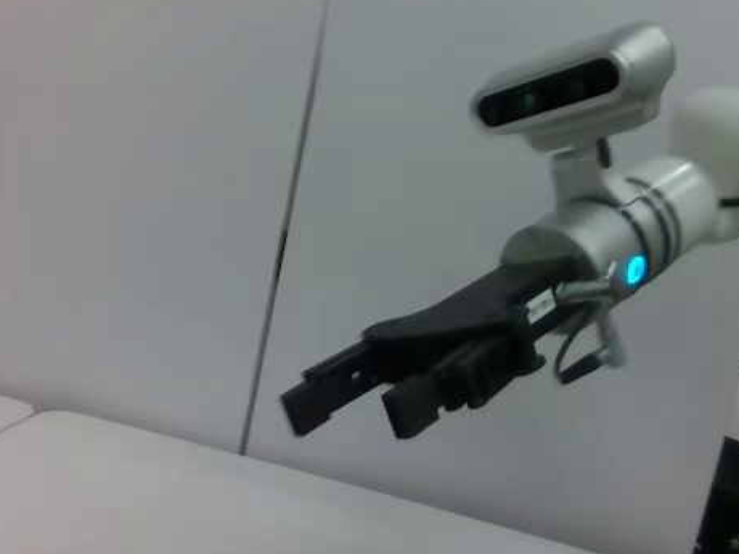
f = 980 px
I want to know how far the point at [625, 334] is from the camera. Use meters. Number only. -> 0.80
Quick one: depth of the point at [726, 527] in meters? Number only. -> 2.10
please estimate depth for the point at [121, 161]
Use meters. Number only. -> 0.82
What depth would a depth sensor at the camera report for the point at [391, 517] in meters? Number only. -> 0.78
Range to the point at [624, 474] in meters? Number only. -> 0.81
distance camera the point at [281, 264]
Use meters. Number only. -> 0.82
Judging from the image, how far is the point at [121, 161] from the point at [624, 474] in meters? Number only. -> 0.49
In this picture, how far from the camera is the point at [604, 521] in meters? Number only. -> 0.82
